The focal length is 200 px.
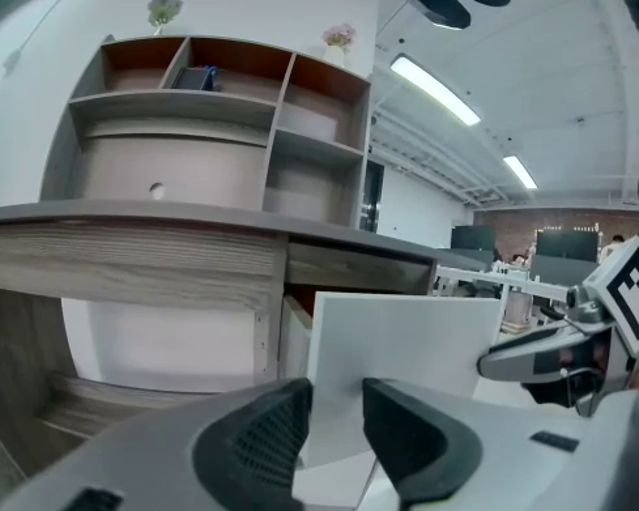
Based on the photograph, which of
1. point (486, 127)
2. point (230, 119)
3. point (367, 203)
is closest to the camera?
point (230, 119)

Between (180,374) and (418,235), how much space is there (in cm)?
402.7

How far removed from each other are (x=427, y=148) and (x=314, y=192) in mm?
2964

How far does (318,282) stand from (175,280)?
0.384 ft

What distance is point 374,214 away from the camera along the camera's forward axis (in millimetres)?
3400

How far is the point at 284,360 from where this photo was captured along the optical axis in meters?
0.145

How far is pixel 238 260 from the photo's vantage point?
141mm

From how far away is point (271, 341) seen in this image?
0.498 feet

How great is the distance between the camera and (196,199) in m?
0.429

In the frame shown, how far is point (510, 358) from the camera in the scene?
9.2 cm

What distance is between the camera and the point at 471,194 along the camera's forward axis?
12.142ft

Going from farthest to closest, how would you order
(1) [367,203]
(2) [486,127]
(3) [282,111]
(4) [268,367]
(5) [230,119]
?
(1) [367,203]
(2) [486,127]
(3) [282,111]
(5) [230,119]
(4) [268,367]

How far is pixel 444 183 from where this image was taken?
3445 millimetres

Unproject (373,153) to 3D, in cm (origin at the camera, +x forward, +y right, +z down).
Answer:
(305.6, 84.4, -169.4)

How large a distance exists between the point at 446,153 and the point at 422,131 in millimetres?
617

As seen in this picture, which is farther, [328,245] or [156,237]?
[328,245]

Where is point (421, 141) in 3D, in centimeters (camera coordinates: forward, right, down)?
(246.8, 139.8, -166.7)

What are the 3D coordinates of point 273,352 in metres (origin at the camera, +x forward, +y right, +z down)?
(0.153, -0.040, 0.081)

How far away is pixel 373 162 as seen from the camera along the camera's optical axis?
3385 millimetres

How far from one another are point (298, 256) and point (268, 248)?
28mm

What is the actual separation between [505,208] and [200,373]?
17.758ft

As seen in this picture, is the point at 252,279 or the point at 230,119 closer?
the point at 252,279

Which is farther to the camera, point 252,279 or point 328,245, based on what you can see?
point 328,245
